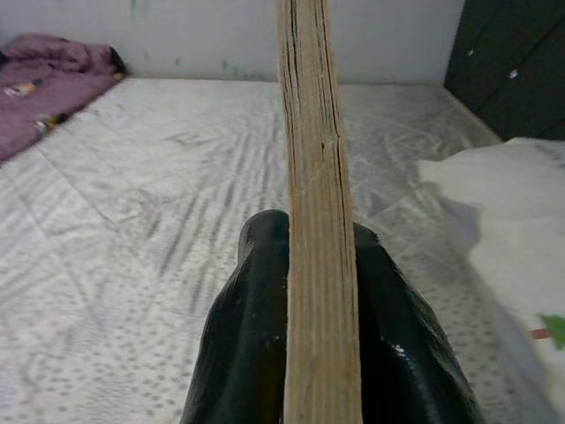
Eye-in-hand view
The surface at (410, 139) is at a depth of 1.01 meters.
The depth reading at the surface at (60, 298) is 0.55 meters.
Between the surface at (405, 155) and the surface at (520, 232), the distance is 0.48 meters.
